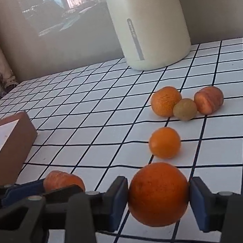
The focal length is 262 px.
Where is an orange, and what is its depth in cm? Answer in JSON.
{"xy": [158, 193], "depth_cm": 12.6}
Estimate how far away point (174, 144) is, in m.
0.244
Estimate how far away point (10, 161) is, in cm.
29.6
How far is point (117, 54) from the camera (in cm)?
62.7
